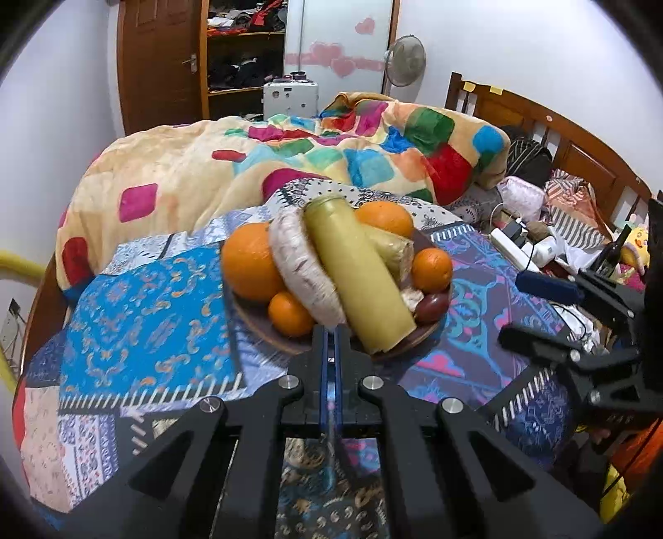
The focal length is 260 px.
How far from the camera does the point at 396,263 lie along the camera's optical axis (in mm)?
175

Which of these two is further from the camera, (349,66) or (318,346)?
(349,66)

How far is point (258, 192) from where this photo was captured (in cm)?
40.5

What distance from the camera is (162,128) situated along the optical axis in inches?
25.58

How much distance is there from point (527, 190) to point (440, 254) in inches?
33.83

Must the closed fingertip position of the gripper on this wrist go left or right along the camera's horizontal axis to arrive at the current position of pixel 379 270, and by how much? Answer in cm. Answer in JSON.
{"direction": "right", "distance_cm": 2.9}

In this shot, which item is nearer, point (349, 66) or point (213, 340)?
point (213, 340)

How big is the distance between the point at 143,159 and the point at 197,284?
48.2 cm

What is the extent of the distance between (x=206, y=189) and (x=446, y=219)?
41.2 centimetres

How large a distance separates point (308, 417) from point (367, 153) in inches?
24.13

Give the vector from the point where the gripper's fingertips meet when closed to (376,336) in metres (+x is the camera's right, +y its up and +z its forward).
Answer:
(0.025, -0.005, 0.010)

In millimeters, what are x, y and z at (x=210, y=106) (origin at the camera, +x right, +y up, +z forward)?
(-962, 1270, 1554)

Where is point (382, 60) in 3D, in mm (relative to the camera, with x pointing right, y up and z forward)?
(427, 1756, 1602)

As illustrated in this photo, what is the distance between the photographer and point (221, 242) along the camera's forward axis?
0.269 meters

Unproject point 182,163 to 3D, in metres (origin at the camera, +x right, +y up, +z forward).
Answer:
(-0.329, 0.227, 0.458)

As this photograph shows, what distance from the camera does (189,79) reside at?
5.165ft

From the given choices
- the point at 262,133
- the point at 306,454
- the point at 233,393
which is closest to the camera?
the point at 306,454

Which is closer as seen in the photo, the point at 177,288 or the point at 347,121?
the point at 177,288

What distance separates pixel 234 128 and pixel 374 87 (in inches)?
64.95

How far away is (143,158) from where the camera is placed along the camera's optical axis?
44.7 cm

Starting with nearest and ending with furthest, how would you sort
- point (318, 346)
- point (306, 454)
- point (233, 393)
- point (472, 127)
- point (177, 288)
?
point (318, 346)
point (306, 454)
point (233, 393)
point (177, 288)
point (472, 127)

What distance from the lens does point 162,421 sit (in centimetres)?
12.3

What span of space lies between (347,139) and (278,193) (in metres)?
0.317

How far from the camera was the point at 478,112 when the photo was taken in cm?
113.5

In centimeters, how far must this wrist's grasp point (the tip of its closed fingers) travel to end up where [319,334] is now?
2.2

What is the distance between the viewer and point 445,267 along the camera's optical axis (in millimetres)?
186

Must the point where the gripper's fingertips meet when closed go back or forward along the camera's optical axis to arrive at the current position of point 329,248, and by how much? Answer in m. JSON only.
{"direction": "forward", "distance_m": 0.029}
